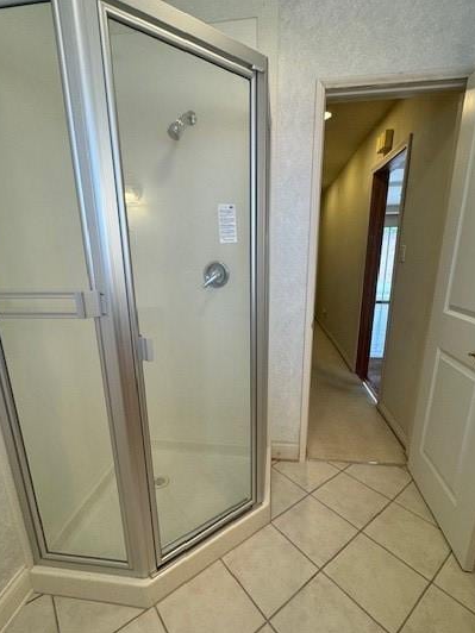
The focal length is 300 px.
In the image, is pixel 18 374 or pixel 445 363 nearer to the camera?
pixel 18 374

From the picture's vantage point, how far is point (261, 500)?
1.42 m

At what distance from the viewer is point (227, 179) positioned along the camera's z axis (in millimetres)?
1433

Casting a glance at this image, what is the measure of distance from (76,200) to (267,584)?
156cm

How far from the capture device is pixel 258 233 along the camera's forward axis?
48.1 inches

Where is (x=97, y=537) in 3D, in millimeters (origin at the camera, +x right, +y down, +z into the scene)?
(-581, 916, 1163)

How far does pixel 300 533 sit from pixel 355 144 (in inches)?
150

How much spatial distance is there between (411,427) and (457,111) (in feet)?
6.00

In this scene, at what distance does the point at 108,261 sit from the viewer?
2.83 feet

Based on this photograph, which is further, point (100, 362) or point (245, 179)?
point (245, 179)

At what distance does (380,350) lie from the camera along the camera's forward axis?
436 cm

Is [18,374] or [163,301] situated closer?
[18,374]

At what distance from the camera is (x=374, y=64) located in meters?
1.53

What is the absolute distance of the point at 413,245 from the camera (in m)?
2.15

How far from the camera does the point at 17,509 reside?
1064 millimetres

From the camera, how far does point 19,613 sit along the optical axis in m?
1.03

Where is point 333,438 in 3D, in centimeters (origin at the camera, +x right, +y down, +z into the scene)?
(70, 90, 215)

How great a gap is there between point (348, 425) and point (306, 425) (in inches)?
24.6

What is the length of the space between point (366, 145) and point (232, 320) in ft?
9.62

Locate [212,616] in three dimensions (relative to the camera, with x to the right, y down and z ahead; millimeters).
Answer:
(-92, 1105, 1014)

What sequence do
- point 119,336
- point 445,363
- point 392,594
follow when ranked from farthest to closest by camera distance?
point 445,363 → point 392,594 → point 119,336

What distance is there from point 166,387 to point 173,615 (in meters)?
0.97

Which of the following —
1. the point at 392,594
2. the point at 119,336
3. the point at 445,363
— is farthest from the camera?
the point at 445,363
